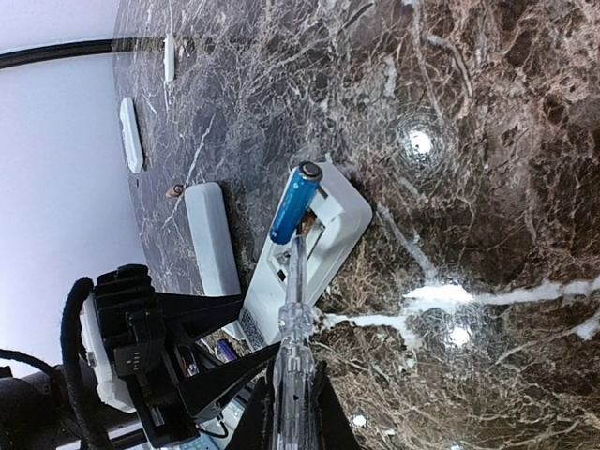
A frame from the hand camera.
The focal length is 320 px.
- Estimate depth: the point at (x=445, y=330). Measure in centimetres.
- The z-distance from the camera to the point at (x=445, y=330) is 11.0 cm.
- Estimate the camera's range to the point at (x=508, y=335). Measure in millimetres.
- From the lens, the point at (x=508, y=335) is about 88 mm away.
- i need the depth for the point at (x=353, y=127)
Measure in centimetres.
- The depth of the point at (x=353, y=127) is 12.6 cm.
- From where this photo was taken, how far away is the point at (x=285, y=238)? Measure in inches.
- In camera coordinates, the point at (x=285, y=238) has a depth of 5.5 in.
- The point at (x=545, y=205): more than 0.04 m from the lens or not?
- Yes
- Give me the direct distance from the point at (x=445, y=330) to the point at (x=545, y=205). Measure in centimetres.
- The distance from the point at (x=445, y=330) to the point at (x=545, y=205) is 6.1 cm.
